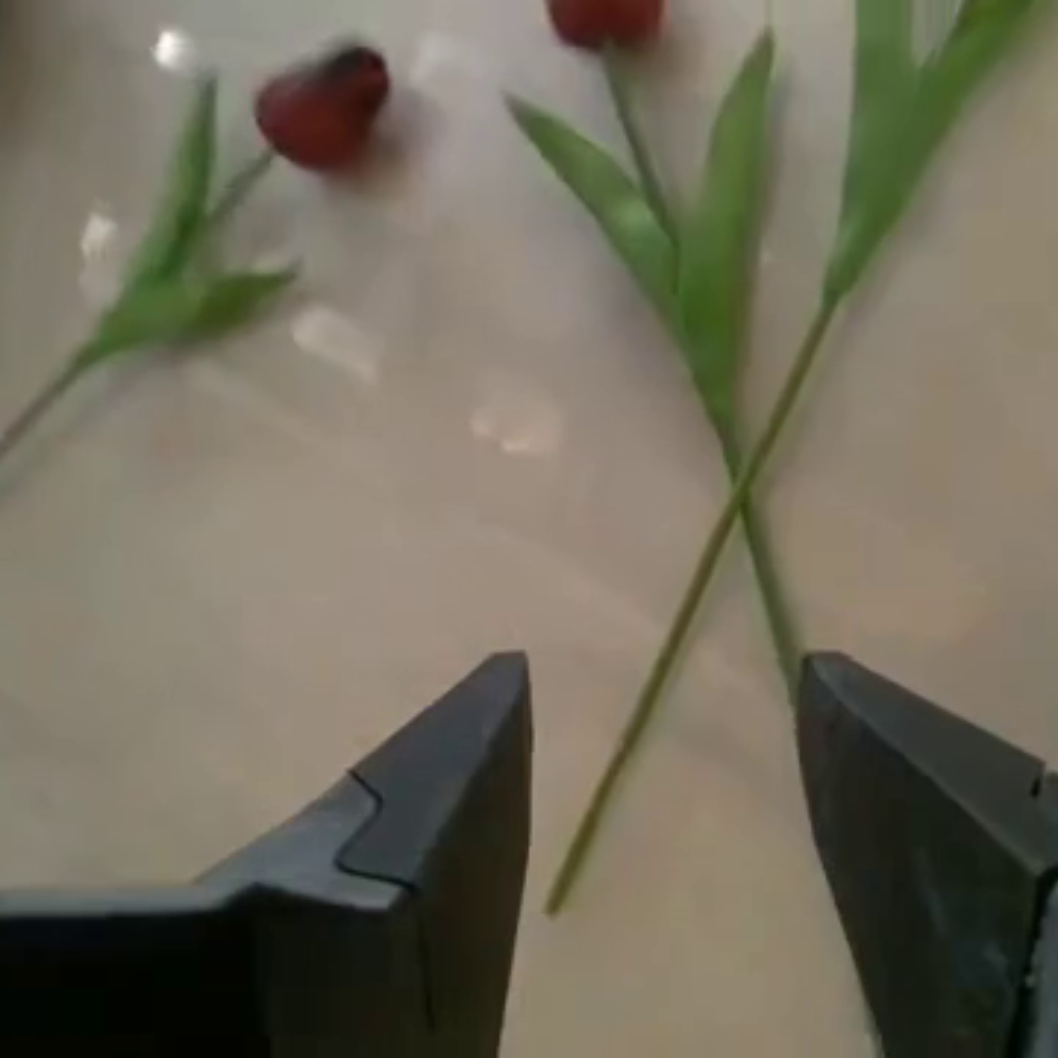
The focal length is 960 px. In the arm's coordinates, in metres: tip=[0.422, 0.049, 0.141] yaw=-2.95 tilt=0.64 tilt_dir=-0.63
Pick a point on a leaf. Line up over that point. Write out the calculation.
Leaf: pixel (730, 210)
Where the gripper would land: (900, 652)
Error right in the picture: about -0.039 m
Error up in the picture: about 0.116 m
Picture right, in the arm's axes = (cos(yaw), sin(yaw)) = (cos(-2.95), sin(-2.95)) = (-0.982, -0.190)
Picture up, in the arm's axes = (-sin(yaw), cos(yaw)) = (0.190, -0.982)
Move = error right * picture right + error up * picture up = -0.039 * (-0.982, -0.190) + 0.116 * (0.190, -0.982) = (0.060, -0.107) m
New position = tip + move = (0.422, 0.049) + (0.060, -0.107) = (0.482, -0.058) m
Distance to move = sqrt(0.060^2 + (-0.107)^2) = 0.123 m
Already lined up (within 0.02 m)? 0.123 >= 0.02, so no
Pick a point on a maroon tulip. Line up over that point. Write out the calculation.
Maroon tulip: pixel (318, 104)
Where the gripper would land: (900, 652)
Error right in the picture: about -0.168 m
Error up in the picture: about 0.171 m
Picture right, in the arm's axes = (cos(yaw), sin(yaw)) = (cos(-2.95), sin(-2.95)) = (-0.982, -0.190)
Picture up, in the arm's axes = (-sin(yaw), cos(yaw)) = (0.190, -0.982)
Move = error right * picture right + error up * picture up = -0.168 * (-0.982, -0.190) + 0.171 * (0.190, -0.982) = (0.197, -0.136) m
New position = tip + move = (0.422, 0.049) + (0.197, -0.136) = (0.619, -0.087) m
Distance to move = sqrt(0.197^2 + (-0.136)^2) = 0.239 m
Already lined up (within 0.02 m)? 0.239 >= 0.02, so no
